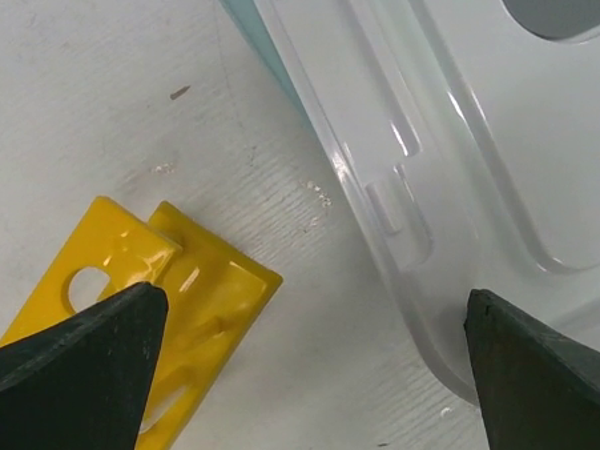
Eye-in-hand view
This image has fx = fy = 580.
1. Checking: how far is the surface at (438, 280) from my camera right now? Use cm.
15.1 cm.
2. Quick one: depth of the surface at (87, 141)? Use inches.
Estimated at 12.8 in.
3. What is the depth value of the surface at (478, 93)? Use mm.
Approximately 155 mm.
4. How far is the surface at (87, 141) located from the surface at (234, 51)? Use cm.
About 9.6 cm.
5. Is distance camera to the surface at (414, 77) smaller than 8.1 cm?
No.
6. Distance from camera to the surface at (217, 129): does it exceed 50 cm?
No.
